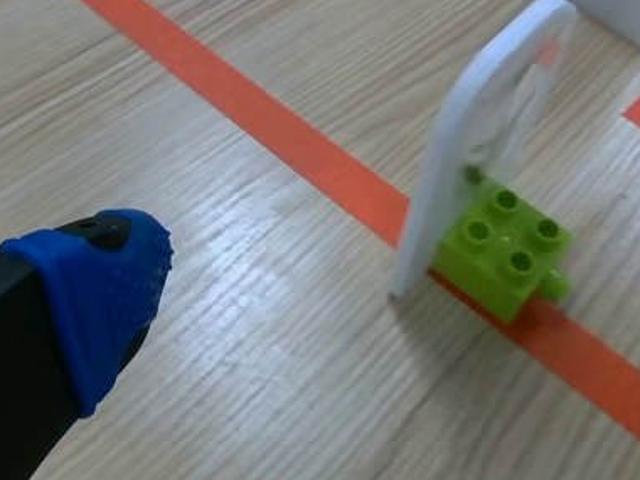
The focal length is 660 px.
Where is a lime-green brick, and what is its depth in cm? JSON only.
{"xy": [502, 248], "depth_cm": 20.6}
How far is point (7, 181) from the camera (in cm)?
23.3
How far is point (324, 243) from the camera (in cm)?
22.7
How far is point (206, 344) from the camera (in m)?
0.203
